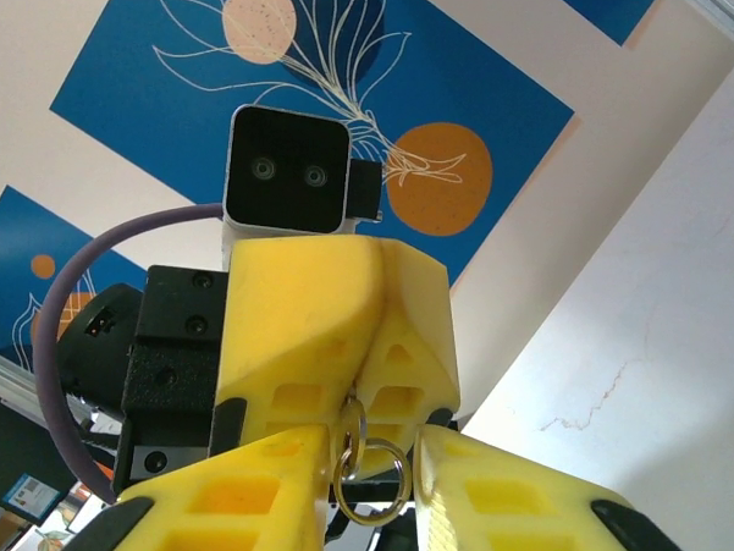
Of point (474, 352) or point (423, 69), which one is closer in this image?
point (423, 69)

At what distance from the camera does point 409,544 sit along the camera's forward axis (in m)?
0.415

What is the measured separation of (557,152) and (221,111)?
0.492 meters

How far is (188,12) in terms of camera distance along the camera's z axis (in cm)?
65.6

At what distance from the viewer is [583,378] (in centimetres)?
55.0

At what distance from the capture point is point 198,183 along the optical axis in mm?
692

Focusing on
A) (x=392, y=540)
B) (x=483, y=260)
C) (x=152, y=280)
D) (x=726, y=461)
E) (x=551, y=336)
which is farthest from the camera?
(x=483, y=260)

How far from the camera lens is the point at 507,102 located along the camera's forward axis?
691 mm

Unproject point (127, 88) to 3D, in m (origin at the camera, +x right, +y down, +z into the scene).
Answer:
(-0.338, -0.264, 0.670)

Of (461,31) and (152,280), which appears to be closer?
(152,280)

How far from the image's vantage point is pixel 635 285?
0.563 metres

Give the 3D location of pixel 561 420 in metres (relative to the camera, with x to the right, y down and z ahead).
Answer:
(0.219, 0.164, 0.540)

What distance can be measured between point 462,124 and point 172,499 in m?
0.695

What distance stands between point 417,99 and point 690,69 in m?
0.408

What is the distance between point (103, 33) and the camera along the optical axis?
2.160ft

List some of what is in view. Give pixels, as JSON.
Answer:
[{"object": "wire ring", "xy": [370, 480]}]

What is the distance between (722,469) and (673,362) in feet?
0.384

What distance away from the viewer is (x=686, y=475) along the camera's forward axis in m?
0.373
